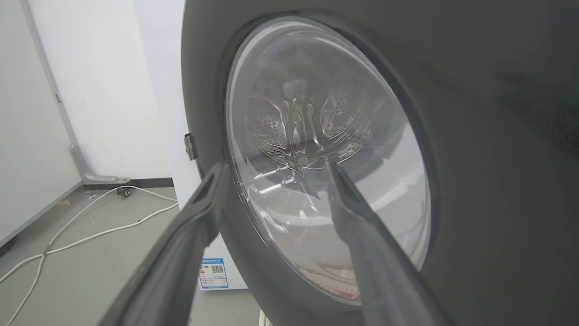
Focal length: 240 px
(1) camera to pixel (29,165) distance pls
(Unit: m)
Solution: 0.848
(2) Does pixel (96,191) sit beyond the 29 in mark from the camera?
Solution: yep
